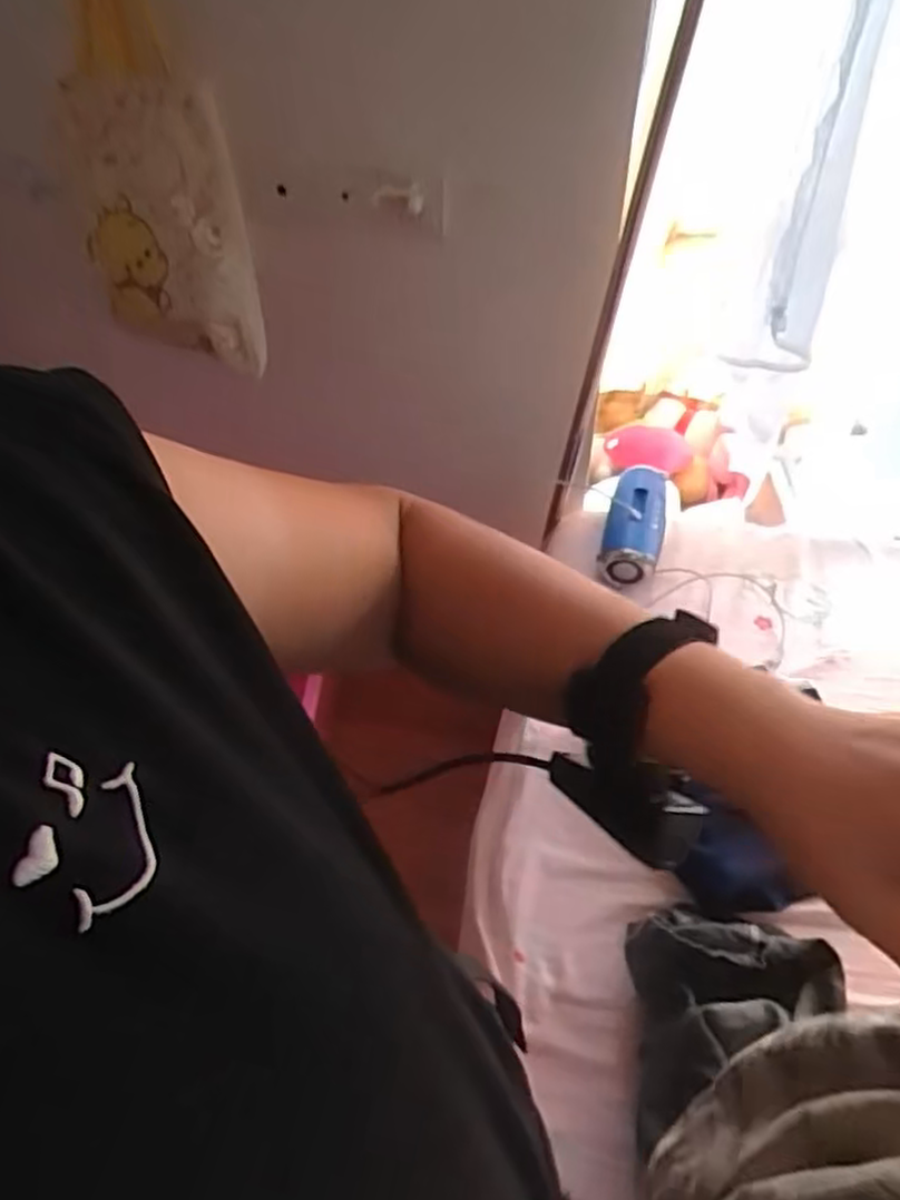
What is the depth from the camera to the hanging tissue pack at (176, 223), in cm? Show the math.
Edges: (167, 77), (232, 368)
Actual size across the view: about 37.6 cm
Size in the image = sqrt((232 - 167)^2 + (368 - 77)^2) = 298 px
Focal length: about 810 px
Depth = focal length * actual size / size in the image = 810 * 37.6 / 298 = 102.2 cm
